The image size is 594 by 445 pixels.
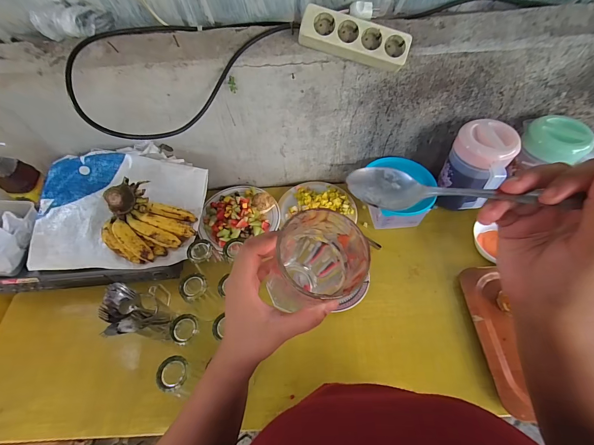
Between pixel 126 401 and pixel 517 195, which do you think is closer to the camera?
pixel 517 195

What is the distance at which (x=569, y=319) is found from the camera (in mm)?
203

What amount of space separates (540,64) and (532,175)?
0.621 metres

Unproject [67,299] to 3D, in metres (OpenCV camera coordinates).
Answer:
(-0.559, 0.188, 0.705)

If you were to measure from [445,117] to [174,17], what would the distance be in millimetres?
642

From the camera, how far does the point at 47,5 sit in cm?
52.8

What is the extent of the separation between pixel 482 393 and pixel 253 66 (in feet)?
2.594

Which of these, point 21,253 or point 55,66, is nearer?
point 55,66

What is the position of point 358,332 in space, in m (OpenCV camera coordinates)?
(0.136, 0.243, 0.643)

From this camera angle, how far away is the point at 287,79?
600 mm

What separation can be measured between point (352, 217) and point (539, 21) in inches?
21.39

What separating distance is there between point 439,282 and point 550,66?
52.4 centimetres

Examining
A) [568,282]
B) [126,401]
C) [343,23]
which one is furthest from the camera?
[126,401]

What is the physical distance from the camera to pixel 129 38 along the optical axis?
1.814 feet

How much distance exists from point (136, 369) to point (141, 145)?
20.35 inches

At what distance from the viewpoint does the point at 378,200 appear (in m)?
0.235

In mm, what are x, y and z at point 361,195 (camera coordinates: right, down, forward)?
(52, -22, 235)

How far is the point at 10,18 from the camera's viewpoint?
0.562 meters

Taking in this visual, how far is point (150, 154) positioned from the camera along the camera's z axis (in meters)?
0.708

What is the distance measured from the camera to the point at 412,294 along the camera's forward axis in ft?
2.270

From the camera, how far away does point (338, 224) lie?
0.269 m

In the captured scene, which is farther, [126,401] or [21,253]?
[21,253]

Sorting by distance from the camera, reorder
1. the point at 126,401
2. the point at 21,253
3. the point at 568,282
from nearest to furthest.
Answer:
the point at 568,282
the point at 126,401
the point at 21,253
